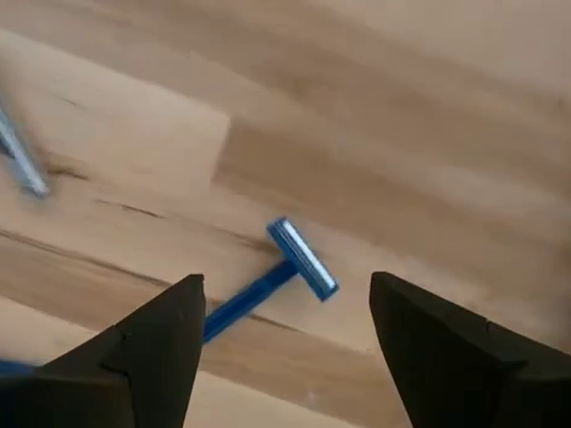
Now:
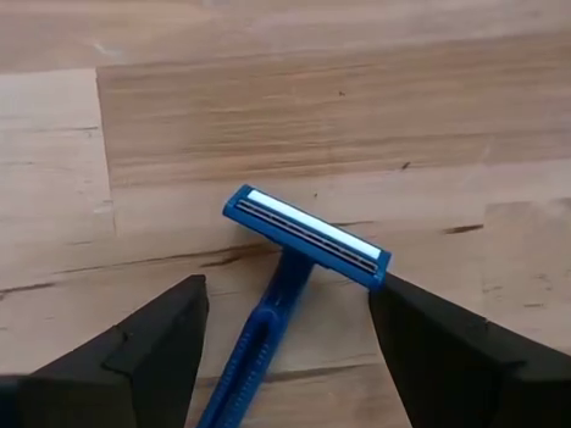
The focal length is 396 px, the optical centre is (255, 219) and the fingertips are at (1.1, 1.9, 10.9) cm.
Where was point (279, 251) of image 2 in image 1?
[282, 258]
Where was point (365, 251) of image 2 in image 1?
[327, 281]
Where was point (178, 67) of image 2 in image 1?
[279, 136]
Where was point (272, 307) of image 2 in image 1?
[267, 282]
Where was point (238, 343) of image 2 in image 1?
[242, 292]
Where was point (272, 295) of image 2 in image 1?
[269, 277]
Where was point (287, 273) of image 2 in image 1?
[281, 270]
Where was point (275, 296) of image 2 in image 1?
[270, 278]
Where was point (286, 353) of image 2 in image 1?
[264, 307]
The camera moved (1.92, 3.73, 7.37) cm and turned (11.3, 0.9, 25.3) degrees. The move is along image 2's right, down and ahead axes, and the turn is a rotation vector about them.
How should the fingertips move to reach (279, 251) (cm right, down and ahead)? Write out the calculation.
Same point in image 1: (282, 258)
Lens distortion: small
With the camera's turn undone = (282, 258) rotated by (-11.3, -0.9, -25.3) degrees = (309, 322)
Shift in y = 322 - 251 = 71 px
Pixels from centre = 322 - 219 = 103 px
Depth = (focal length * move down - pixels from centre * move ahead) / shift = (396 * 3.73 - 103 * 7.37) / 71 = (1477.08 - 759.11) / 71 = 717.97 / 71 = 10.1 cm
Right of the camera = (x - centre x) * depth / focal length = (279 - 255) * 10.1 / 396 = 0.6 cm
Down from the camera = (y - centre y) * depth / focal length = (251 - 219) * 10.1 / 396 = 0.8 cm
From the fingertips = (right, down, depth) - fingertips = (0.6, 0.8, 10.1) - (1.1, 1.9, 10.9) = (-0.5, -1.1, -0.8) cm
If I closed now, would that point be between the fingertips? maybe
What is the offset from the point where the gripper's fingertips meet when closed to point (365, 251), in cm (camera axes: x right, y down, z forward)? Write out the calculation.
Same point in image 1: (327, 281)
Lens distortion: small
With the camera's turn undone = (327, 281) rotated by (-11.3, -0.9, -25.3) degrees = (361, 324)
Shift in y = 324 - 251 = 73 px
Pixels from centre = 324 - 219 = 105 px
Depth = (focal length * move down - pixels from centre * move ahead) / shift = (396 * 3.73 - 105 * 7.37) / 73 = (1477.08 - 773.85) / 73 = 703.23 / 73 = 9.6 cm
Right of the camera = (x - centre x) * depth / focal length = (365 - 255) * 9.6 / 396 = 2.7 cm
Down from the camera = (y - centre y) * depth / focal length = (251 - 219) * 9.6 / 396 = 0.8 cm
From the fingertips = (right, down, depth) - fingertips = (2.7, 0.8, 9.6) - (1.1, 1.9, 10.9) = (1.6, -1.1, -1.3) cm
If I closed now, would that point be between the fingertips? maybe
